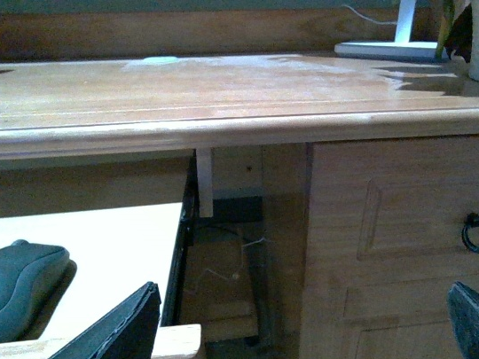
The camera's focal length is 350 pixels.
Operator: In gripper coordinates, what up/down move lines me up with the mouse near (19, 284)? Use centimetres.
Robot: 6.7 centimetres down
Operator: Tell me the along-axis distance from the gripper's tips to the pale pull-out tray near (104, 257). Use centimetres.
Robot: approx. 13.9 centimetres
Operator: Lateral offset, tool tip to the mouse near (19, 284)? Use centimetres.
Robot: 15.6 centimetres to the left
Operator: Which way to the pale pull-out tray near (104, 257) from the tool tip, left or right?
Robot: left
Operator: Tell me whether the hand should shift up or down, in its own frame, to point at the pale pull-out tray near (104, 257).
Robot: down
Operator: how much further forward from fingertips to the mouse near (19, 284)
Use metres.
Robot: approx. 0.081 metres
